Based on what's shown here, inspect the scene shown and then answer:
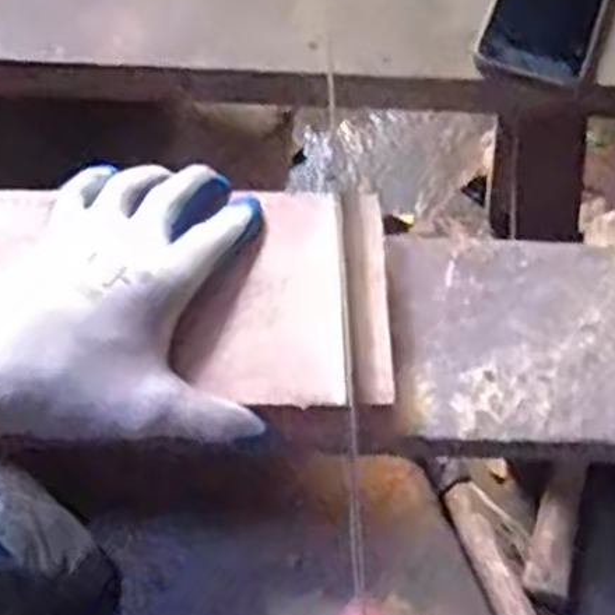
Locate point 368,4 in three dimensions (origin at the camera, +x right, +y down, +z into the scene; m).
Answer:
(0.044, -0.218, 0.670)

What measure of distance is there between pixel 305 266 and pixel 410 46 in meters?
0.22

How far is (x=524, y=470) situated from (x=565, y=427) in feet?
1.62

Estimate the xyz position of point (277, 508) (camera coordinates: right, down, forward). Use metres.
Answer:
(-0.030, 0.200, 0.912)

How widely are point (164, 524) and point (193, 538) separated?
0.03 meters

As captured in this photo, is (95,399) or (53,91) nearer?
(95,399)

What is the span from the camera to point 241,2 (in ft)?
2.08

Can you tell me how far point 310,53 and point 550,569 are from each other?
0.55 m

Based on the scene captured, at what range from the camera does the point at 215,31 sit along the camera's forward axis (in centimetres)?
63.1

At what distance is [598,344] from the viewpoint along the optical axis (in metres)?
0.51

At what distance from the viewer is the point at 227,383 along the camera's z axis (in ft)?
1.49

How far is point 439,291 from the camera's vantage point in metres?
0.53

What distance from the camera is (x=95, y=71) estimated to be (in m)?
0.63

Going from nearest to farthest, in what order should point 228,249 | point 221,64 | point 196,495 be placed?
point 228,249 → point 221,64 → point 196,495

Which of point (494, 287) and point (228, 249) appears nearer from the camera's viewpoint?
point (228, 249)

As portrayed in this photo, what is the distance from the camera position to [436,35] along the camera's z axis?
25.26 inches

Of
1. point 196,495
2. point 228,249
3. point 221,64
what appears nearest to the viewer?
point 228,249

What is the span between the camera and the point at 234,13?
0.63 m

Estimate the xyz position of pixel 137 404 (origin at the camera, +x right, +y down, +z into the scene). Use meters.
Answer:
(-0.076, 0.044, 0.417)

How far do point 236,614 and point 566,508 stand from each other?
1.126ft

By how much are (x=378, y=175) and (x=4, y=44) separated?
0.62 meters

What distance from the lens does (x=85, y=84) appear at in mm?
633

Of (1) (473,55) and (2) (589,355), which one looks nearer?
(2) (589,355)
